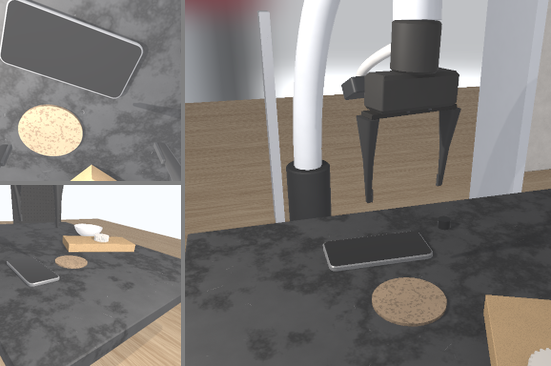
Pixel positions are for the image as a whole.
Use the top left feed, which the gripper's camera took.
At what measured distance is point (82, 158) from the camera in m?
0.302

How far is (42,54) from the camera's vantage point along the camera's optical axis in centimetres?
21.2

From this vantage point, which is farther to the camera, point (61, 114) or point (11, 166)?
point (11, 166)

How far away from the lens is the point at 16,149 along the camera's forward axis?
293mm

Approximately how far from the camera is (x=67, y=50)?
0.691ft

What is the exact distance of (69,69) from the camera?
0.725ft

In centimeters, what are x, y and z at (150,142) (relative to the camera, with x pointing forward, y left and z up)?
(28.6, -8.9, -7.8)

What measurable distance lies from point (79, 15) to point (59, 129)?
154 millimetres

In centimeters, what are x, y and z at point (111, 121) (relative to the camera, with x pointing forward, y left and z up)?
(26.7, -3.0, -4.3)

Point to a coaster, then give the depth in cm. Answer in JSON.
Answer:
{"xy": [50, 130], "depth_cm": 27.0}

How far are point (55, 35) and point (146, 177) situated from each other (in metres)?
0.271

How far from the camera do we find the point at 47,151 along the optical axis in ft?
0.948

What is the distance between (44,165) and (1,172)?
0.253ft

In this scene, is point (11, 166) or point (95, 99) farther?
point (11, 166)

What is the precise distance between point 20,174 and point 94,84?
0.213 m

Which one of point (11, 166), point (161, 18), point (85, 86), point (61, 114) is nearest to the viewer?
point (161, 18)

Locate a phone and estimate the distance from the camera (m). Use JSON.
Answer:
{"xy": [67, 49], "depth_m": 0.210}

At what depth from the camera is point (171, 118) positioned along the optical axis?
26.5cm

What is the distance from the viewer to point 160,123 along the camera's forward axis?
269 millimetres
